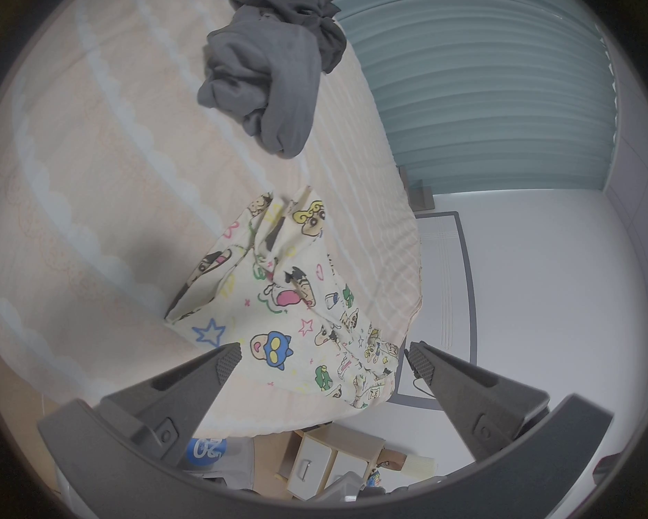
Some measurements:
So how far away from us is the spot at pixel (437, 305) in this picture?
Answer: Approx. 100.4cm
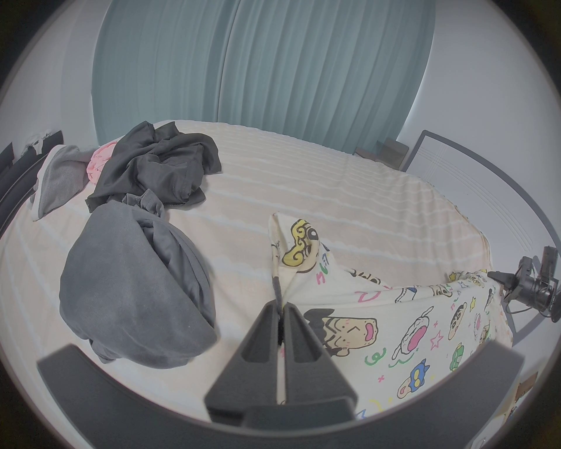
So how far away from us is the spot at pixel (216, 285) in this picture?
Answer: Approx. 15.6cm
